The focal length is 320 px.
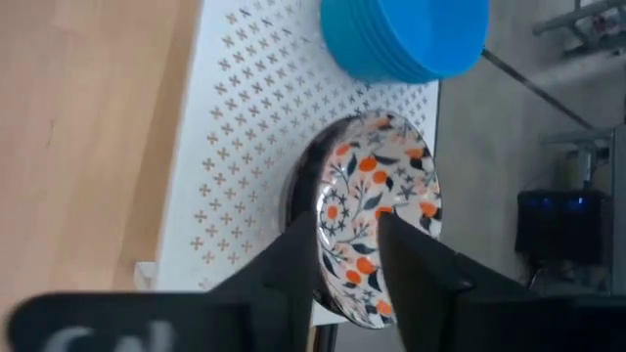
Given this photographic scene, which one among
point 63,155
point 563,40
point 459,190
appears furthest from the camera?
point 563,40

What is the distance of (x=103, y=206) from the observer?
0.303 metres

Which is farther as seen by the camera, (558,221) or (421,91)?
(558,221)

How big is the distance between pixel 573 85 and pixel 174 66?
354.5cm

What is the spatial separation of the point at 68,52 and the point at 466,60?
35.4 centimetres

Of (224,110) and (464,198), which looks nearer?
(224,110)

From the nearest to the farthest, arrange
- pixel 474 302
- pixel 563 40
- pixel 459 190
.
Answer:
pixel 474 302 < pixel 459 190 < pixel 563 40

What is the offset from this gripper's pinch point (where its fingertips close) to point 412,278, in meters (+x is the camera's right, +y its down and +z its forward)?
(0.012, 0.004, -0.038)

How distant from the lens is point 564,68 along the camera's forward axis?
107.38 inches

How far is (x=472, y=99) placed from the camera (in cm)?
188.6

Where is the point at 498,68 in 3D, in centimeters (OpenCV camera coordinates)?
(125.7, -73.5, 212.6)

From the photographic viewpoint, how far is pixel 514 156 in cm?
212.3

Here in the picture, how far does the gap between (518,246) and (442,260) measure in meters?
2.430

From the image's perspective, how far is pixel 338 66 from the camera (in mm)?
285

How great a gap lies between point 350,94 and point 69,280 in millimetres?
305

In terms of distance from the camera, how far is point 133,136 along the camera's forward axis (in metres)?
0.324

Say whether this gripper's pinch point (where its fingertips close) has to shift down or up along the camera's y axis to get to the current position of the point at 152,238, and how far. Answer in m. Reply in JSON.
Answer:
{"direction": "down", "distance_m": 0.044}

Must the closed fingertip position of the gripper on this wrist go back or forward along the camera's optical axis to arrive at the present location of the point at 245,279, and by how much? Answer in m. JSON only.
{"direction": "back", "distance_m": 0.047}

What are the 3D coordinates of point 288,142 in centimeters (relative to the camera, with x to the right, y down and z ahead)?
(-2.0, -2.8, 25.2)

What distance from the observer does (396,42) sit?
200mm

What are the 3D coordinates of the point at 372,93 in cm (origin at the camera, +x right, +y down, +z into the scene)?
(5.7, -8.1, 30.5)

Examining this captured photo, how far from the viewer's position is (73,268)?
28.5cm

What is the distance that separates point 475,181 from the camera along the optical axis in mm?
1827

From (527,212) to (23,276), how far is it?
99.50 inches

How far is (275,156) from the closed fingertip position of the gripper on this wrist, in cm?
14.5

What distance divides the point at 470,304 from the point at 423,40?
0.839ft

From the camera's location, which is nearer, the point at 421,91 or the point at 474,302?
the point at 474,302
